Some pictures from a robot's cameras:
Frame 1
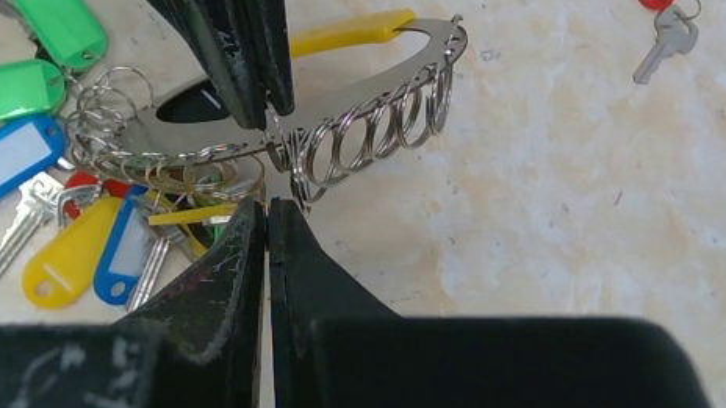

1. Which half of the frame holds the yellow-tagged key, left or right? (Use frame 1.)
left
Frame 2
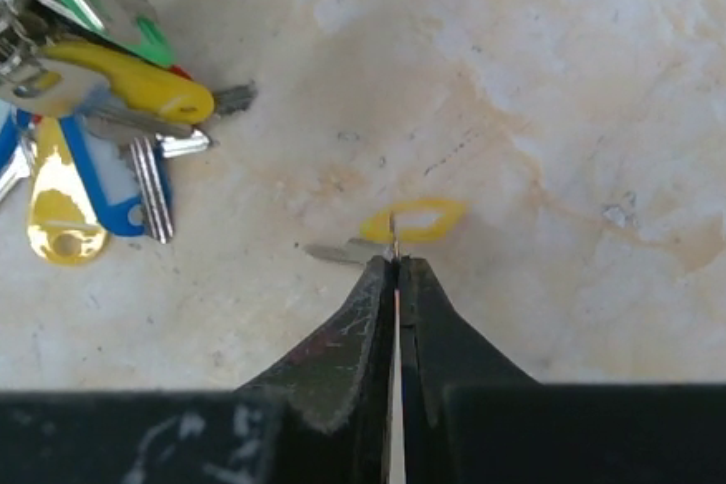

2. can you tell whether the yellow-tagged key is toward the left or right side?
left
